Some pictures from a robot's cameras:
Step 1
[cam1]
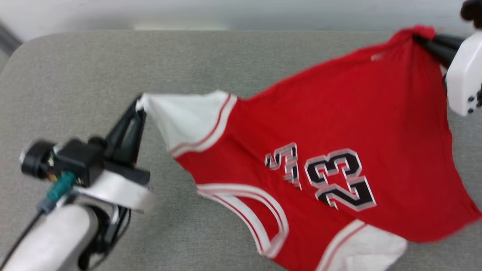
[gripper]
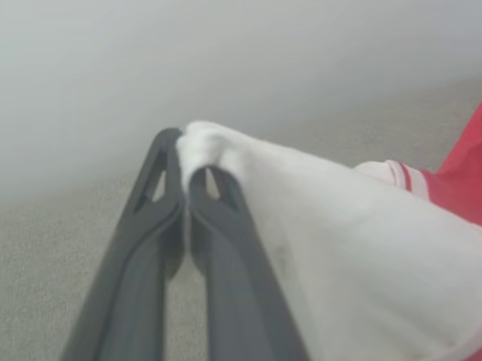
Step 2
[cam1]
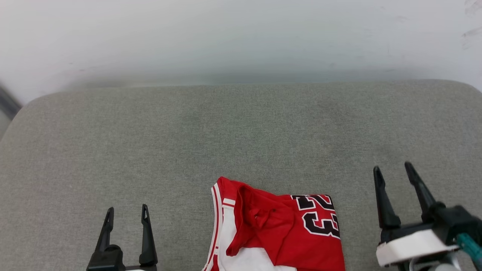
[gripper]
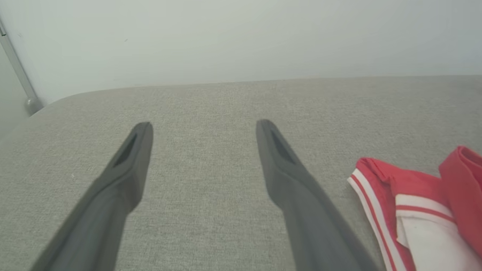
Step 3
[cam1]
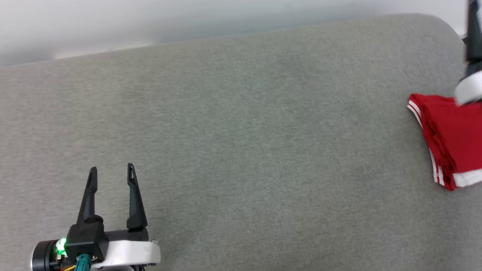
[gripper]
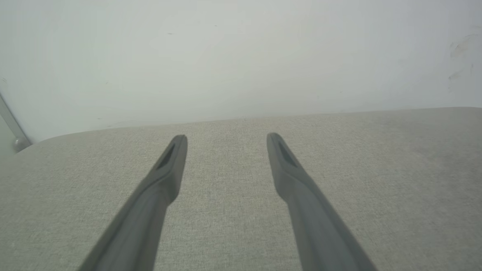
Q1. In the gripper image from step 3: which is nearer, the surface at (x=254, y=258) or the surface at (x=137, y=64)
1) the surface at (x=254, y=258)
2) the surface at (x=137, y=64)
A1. 1

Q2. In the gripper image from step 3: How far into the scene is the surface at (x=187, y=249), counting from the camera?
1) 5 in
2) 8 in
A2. 2

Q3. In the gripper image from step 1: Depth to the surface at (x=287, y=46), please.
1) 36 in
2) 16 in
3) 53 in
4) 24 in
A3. 4

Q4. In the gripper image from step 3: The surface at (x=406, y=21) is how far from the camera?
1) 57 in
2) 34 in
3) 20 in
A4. 3

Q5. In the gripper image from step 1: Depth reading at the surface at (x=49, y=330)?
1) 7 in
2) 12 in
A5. 2

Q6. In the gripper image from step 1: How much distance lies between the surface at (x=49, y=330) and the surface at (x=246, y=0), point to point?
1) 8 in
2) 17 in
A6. 2

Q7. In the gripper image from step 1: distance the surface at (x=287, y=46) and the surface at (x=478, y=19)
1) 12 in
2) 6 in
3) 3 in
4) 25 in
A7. 1

